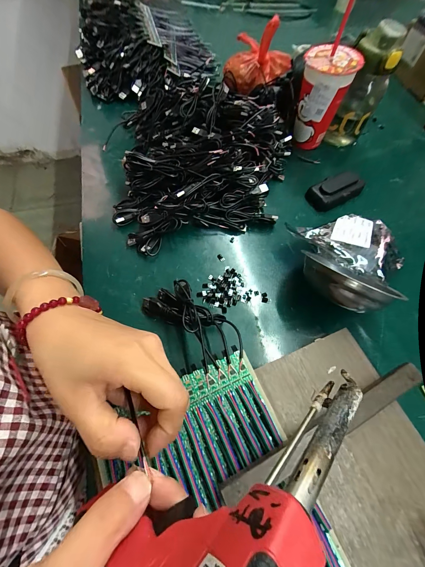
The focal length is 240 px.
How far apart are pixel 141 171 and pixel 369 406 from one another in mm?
412

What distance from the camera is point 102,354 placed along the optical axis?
148mm

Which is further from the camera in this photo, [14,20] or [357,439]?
[14,20]

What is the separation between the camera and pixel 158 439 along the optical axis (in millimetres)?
149

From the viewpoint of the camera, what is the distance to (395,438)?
0.794 ft

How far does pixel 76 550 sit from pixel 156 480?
0.140 ft

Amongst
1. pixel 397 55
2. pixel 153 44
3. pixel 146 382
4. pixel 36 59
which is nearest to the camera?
pixel 146 382

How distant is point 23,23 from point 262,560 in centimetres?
147.5

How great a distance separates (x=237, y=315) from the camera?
1.061ft

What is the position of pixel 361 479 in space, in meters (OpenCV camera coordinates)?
(0.138, 0.182, 0.224)

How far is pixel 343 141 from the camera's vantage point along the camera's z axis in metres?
0.508

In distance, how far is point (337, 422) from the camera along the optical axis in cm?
13.4

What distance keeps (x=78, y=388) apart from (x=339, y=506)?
0.246 meters

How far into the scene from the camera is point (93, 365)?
0.145 metres

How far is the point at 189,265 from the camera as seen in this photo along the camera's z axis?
354 millimetres

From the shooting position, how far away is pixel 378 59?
0.390 metres

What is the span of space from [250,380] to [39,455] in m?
0.195

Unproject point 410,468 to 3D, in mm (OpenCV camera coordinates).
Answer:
(190, 178, 231)

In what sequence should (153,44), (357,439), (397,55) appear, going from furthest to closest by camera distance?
(153,44)
(397,55)
(357,439)

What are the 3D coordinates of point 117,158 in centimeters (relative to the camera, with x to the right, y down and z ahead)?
(-17.6, -23.2, 44.8)

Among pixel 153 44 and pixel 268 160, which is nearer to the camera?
pixel 268 160

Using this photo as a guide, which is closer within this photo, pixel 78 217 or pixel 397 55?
pixel 397 55

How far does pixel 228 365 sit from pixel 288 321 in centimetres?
11.6
